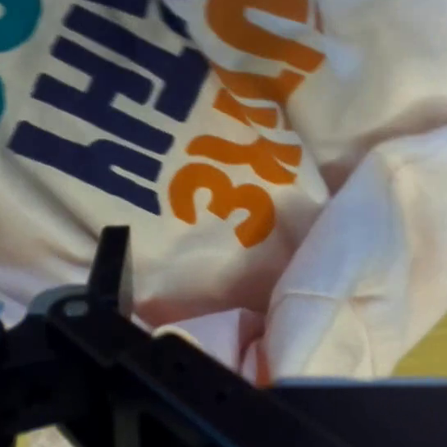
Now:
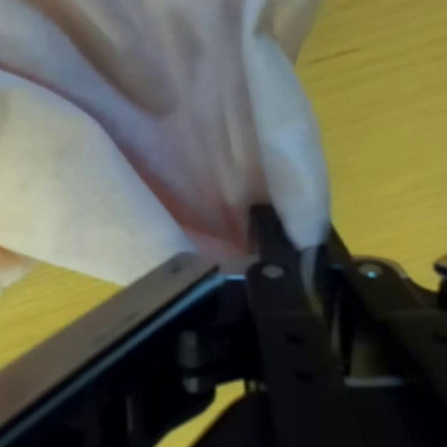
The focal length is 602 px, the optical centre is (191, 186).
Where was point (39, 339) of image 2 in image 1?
on the gripper
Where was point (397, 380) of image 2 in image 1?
on the gripper
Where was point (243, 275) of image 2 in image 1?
moved
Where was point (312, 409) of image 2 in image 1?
on the gripper
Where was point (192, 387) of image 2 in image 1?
on the gripper
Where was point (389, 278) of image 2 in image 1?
on the gripper
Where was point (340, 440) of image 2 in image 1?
on the gripper
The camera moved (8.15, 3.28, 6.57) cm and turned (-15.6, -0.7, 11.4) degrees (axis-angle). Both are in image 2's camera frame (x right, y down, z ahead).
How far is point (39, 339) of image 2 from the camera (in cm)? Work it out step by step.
In image 1: it moves with the camera, so can't triangulate
Depth: about 10.4 cm
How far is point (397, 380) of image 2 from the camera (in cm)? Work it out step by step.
In image 1: it moves with the camera, so can't triangulate
Depth: about 9.8 cm
